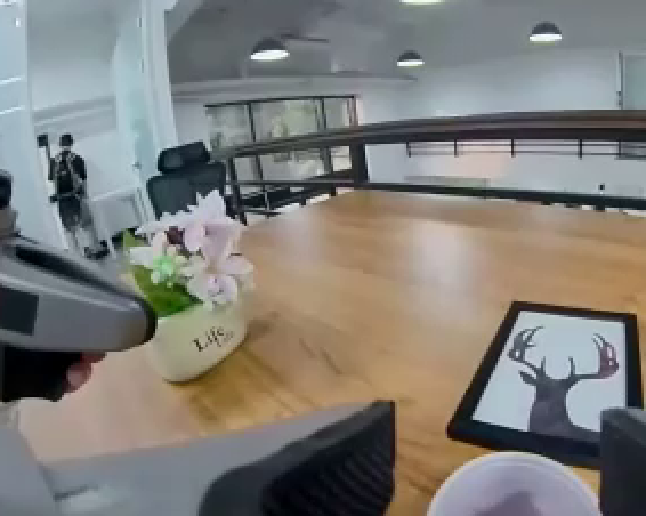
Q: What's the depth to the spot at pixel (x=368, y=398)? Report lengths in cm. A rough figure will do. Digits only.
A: 33
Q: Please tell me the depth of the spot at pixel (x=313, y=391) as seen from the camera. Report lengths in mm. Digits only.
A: 357
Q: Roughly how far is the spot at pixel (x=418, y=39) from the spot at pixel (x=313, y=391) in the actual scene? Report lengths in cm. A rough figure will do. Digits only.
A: 681
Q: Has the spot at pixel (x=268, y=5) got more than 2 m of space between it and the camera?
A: Yep.
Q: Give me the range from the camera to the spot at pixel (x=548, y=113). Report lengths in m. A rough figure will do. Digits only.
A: 0.72
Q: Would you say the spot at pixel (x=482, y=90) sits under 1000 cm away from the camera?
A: Yep.
